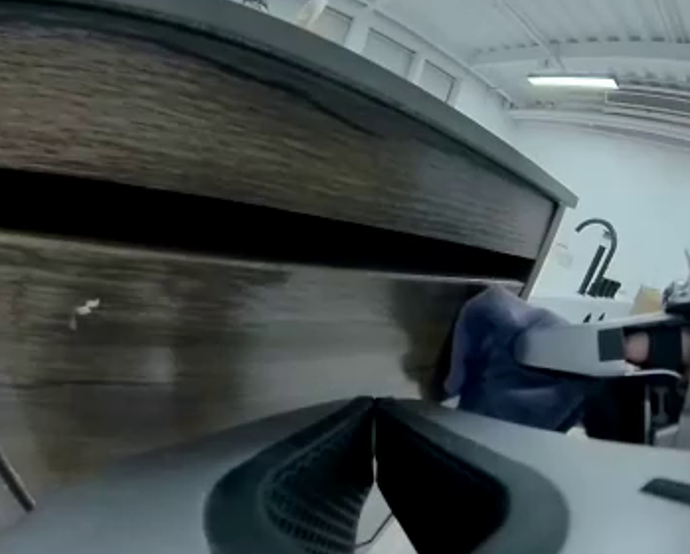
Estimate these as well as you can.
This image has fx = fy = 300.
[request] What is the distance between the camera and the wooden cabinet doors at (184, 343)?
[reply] Its depth is about 124 millimeters.
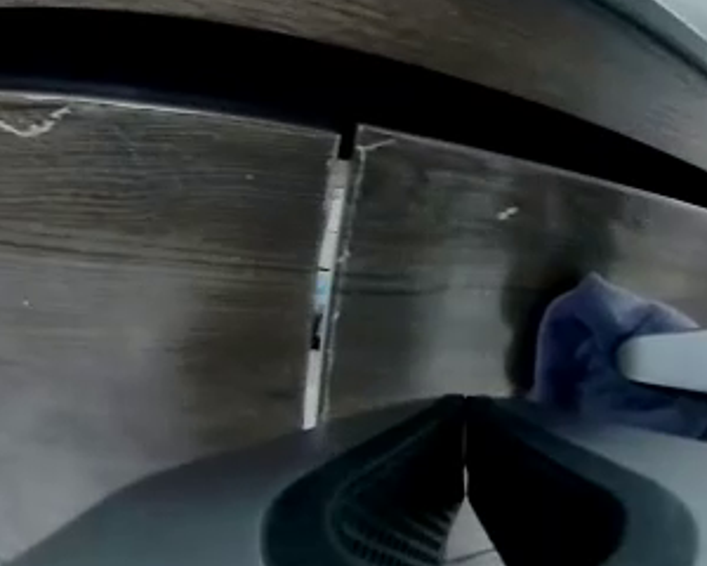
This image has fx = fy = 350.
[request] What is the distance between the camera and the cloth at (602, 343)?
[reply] Its depth is about 157 millimeters.
